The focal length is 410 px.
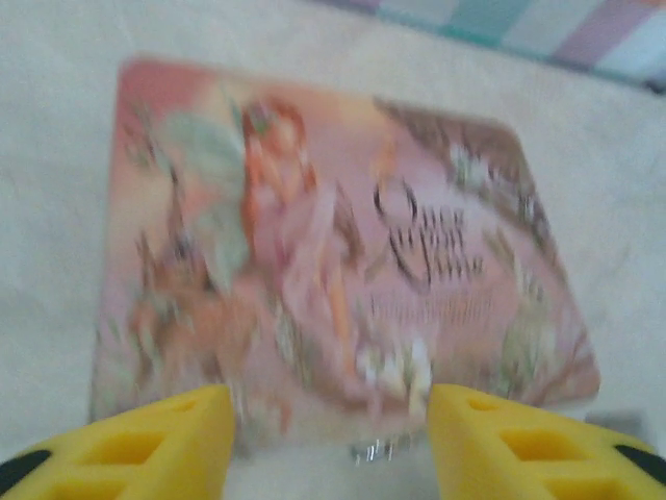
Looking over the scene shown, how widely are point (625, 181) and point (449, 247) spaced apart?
1.273 ft

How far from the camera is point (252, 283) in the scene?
0.167 meters

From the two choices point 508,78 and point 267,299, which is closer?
point 267,299

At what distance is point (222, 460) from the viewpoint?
84 millimetres

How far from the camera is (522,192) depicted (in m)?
0.256

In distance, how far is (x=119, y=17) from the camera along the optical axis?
299 millimetres

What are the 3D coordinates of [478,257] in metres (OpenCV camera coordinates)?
(0.082, 0.003, 0.220)

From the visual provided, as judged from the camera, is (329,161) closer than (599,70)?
Yes

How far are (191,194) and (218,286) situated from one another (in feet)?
0.139

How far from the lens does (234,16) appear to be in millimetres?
343

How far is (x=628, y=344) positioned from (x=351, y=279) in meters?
0.324

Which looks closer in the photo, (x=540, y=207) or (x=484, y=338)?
(x=484, y=338)

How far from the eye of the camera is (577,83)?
0.517m

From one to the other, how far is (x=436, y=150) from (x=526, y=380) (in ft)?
0.441

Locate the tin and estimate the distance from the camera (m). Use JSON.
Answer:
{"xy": [333, 239], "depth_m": 0.190}

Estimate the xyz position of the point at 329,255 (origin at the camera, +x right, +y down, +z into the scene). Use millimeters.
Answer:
(1, 2, 186)

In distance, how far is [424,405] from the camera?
17.6 cm

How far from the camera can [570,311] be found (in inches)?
9.09
